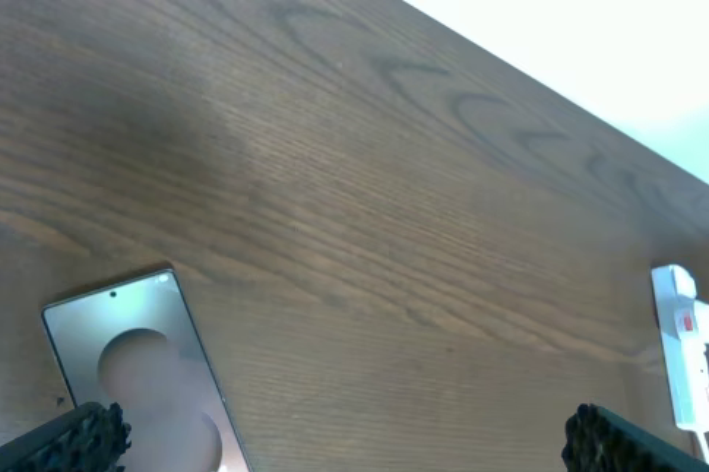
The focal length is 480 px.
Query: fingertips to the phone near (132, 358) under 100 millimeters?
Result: No.
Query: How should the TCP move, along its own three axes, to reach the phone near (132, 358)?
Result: 125 millimeters left, then 101 millimeters down, then 155 millimeters forward.
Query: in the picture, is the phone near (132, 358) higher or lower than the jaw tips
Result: Higher.
